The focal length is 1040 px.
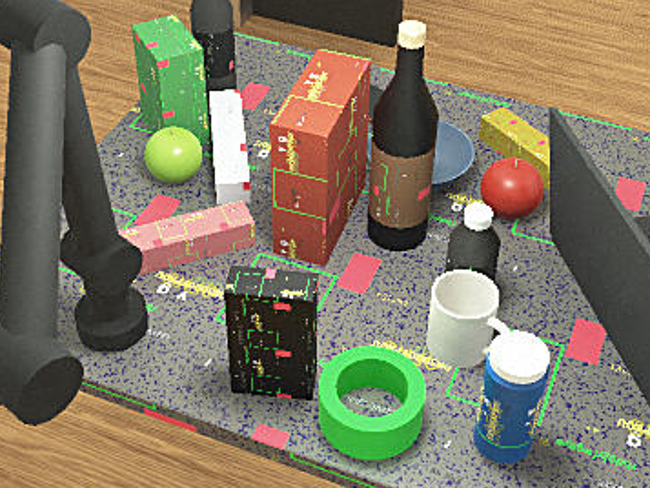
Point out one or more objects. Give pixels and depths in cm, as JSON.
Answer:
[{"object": "jar", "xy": [510, 396], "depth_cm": 99.2}, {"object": "box", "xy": [230, 148], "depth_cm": 137.7}]

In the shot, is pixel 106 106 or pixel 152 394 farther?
pixel 106 106

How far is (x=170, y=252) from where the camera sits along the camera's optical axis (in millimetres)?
1252

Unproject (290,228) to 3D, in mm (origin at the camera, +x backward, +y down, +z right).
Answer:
(-1248, -19, -41)

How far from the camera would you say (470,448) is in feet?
3.56

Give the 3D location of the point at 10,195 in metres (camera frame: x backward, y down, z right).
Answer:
(-0.835, -0.039, -0.252)

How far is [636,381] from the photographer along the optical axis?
1.14m

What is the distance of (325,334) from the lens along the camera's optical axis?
1.20 metres

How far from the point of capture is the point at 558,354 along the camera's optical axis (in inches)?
46.35

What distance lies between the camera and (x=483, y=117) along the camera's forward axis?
1.43 m

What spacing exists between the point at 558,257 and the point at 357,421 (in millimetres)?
385

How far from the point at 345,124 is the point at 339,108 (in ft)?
0.10

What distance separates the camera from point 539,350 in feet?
3.26

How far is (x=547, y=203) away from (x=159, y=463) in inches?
40.66

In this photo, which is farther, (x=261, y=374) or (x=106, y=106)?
(x=106, y=106)

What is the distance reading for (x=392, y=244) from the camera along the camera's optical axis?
1286mm

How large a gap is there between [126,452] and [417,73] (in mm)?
1201
